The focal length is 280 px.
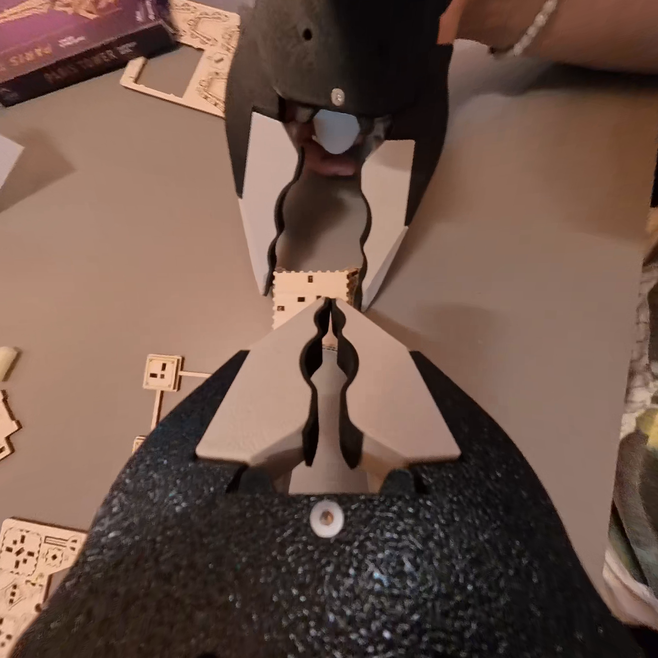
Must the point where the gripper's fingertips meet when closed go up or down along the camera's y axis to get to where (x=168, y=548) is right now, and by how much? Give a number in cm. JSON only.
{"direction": "down", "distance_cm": 5.1}

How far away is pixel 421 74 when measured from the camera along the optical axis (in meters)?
0.115

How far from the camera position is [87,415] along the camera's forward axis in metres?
0.202

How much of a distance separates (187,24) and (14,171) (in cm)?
18.9

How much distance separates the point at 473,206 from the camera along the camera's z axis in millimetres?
203

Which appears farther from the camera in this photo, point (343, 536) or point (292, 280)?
point (292, 280)

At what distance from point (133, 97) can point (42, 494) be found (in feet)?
1.033

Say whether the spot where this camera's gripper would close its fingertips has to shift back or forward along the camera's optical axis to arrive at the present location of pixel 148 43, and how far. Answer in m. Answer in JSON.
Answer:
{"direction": "forward", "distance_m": 0.071}

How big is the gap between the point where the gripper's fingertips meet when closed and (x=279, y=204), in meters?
0.062

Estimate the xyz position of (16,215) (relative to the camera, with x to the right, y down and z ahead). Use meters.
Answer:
(-0.252, -0.092, 0.223)

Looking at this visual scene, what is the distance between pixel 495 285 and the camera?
19.6 centimetres

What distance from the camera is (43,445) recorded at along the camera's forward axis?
20.1 cm

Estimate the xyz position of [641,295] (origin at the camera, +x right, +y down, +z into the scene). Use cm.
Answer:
(22.5, -2.4, 19.9)

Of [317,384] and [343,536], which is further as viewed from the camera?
[317,384]

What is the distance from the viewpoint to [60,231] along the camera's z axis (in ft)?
0.720

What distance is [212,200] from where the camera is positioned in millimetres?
216

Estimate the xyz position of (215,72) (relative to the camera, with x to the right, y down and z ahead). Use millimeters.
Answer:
(-93, -210, 226)

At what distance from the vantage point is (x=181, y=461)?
6.3 cm

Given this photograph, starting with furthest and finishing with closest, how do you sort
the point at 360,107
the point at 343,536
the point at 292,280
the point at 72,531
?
the point at 72,531
the point at 292,280
the point at 360,107
the point at 343,536

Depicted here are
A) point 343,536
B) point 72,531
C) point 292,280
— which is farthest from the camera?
point 72,531

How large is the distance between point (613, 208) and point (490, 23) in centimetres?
14.7

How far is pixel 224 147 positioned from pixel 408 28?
0.163m

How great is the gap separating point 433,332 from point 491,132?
159 mm

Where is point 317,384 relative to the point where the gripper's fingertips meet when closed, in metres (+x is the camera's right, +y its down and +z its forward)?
(-0.008, 0.054, 0.043)

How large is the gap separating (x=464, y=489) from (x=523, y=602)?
0.73 inches

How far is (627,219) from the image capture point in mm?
196

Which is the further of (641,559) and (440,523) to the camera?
(641,559)
